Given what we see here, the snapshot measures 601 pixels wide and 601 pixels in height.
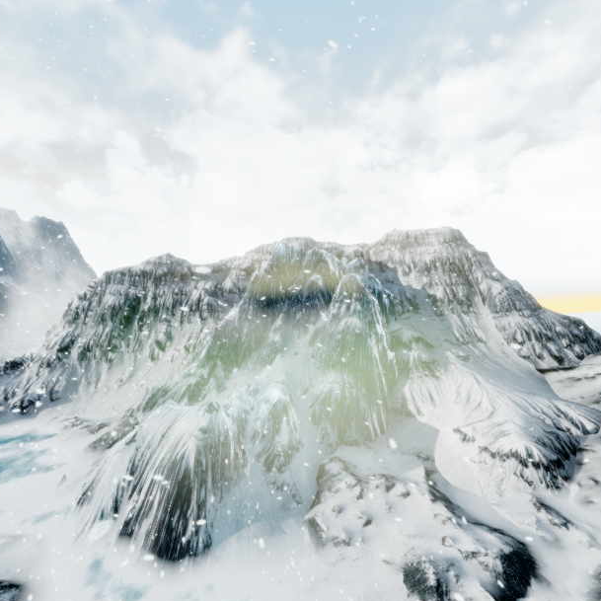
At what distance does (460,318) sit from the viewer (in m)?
10.7

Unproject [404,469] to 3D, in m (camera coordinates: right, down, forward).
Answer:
(1.93, 3.14, 5.89)

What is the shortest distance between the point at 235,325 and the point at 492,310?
28.1ft

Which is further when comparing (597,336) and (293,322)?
(597,336)

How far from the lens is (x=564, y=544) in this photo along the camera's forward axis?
14.1 ft

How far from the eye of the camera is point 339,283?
35.1 ft

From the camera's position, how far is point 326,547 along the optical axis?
4.38 meters

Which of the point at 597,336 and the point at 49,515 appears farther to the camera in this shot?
the point at 597,336

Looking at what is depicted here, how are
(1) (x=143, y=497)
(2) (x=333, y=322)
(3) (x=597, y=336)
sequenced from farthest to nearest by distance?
(3) (x=597, y=336) → (2) (x=333, y=322) → (1) (x=143, y=497)

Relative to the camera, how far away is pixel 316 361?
8.68 meters

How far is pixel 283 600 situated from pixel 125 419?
6.29m

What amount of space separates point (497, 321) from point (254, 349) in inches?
314

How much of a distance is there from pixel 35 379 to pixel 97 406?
2758 mm

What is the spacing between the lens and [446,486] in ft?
18.0

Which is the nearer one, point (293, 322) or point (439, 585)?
point (439, 585)

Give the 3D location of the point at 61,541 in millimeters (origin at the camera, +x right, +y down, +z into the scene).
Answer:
(-3770, 3807, 5000)

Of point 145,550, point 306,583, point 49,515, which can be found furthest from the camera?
point 49,515

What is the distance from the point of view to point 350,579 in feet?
12.9

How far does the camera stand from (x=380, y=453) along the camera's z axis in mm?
6518

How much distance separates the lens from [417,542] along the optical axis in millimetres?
4218

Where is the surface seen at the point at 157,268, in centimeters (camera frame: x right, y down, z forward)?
(-632, -139, 1395)

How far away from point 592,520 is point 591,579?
1303 mm

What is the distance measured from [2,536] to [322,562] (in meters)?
5.03
